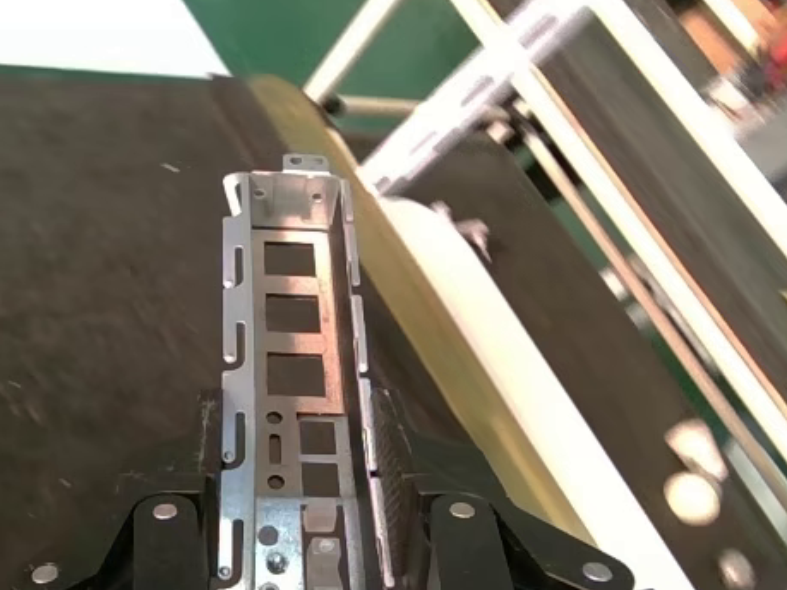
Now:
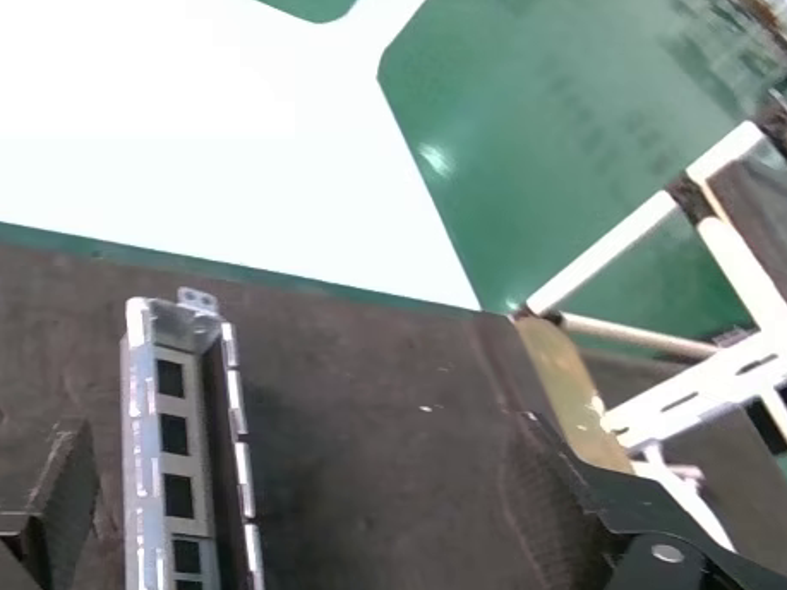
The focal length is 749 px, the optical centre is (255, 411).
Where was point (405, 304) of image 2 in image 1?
[138, 78]
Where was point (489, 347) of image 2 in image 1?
[227, 108]
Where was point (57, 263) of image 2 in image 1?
out of view
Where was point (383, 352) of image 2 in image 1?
[122, 124]
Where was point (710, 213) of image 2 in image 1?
out of view
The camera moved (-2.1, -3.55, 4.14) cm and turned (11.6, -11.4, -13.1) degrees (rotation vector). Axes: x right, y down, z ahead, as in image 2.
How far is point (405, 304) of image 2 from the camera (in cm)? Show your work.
Match in image 1: (138, 78)
Lens distortion: small
With the camera's turn undone = (138, 78) rotated by (-11.6, 11.4, 13.1) degrees = (346, 247)
Parallax in x = 346 − 405 = -59 px
Pixels from centre = 346 − 255 = 91 px
Depth = (focal length × move right − pixels from centre × move ahead) ÷ parallax = (749 × (-2.1) − 91 × 4.14) ÷ (-59) = (-1572.9 − 376.74) ÷ (-59) = -1949.64 ÷ (-59) = 33.0 cm
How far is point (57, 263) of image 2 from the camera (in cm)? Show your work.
Match in image 1: out of view, so can't triangulate
Estimated depth ≈ 24.3 cm
